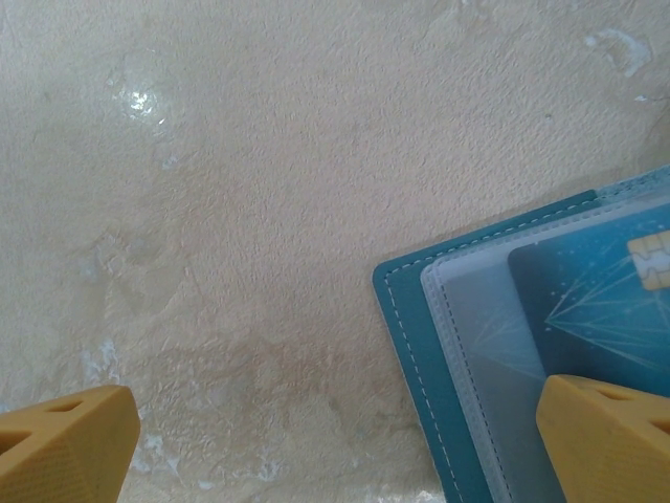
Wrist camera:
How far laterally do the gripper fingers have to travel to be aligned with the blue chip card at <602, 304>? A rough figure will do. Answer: right by 2 inches
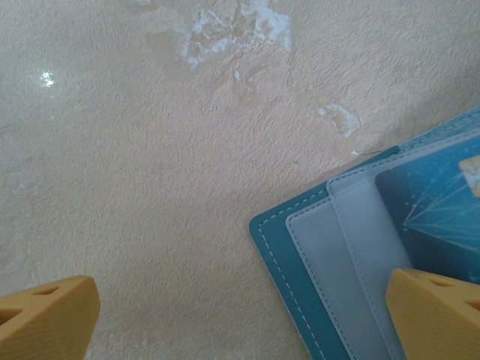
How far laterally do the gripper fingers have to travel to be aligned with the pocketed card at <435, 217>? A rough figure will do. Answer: right by 2 inches
